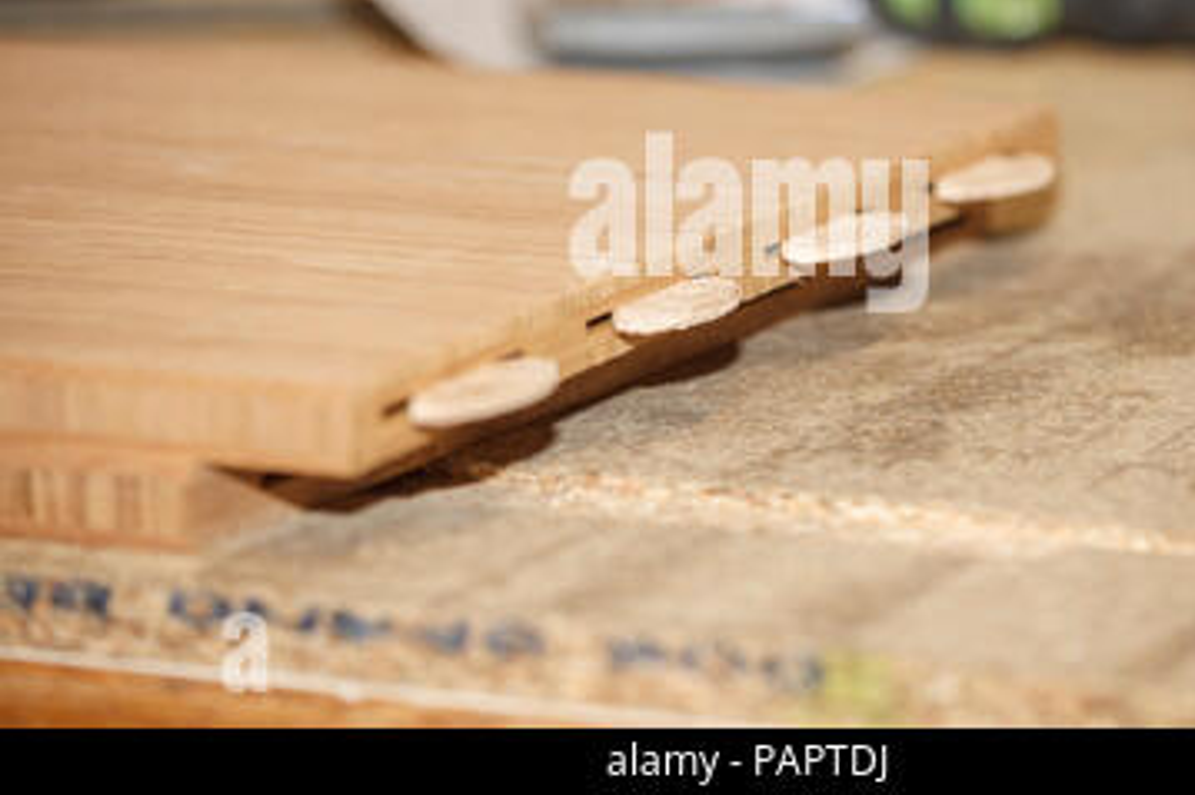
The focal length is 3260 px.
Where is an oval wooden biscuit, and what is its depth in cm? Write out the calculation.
Location: (843, 241)
Edge pixels: (780, 254), (903, 224)
Apparent size = sqrt((903 - 780)**2 + (254 - 224)**2) = 127 px
Physical size ~ 3.9 cm
Distance = focal length * physical size / apparent size = 3260 * 3.9 / 127 = 100.1 cm
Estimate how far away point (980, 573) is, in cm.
88.9
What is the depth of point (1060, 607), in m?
0.873
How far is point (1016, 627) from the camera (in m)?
0.865
